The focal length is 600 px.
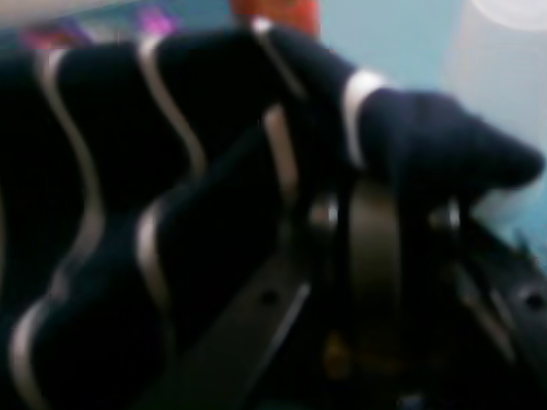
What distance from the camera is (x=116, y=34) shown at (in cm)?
52.4

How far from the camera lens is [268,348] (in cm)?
7.4

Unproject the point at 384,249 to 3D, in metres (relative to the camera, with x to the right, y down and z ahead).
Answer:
(0.018, 0.007, 0.093)

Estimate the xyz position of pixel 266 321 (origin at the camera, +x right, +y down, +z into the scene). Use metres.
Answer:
(-0.001, 0.015, 0.079)

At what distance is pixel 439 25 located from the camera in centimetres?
50.6

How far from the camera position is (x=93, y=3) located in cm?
55.5

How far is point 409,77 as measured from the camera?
1.527 feet

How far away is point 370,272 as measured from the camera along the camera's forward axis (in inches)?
3.69

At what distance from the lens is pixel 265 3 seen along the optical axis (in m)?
0.409

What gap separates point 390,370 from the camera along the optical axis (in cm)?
9.6

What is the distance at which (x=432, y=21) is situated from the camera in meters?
0.511
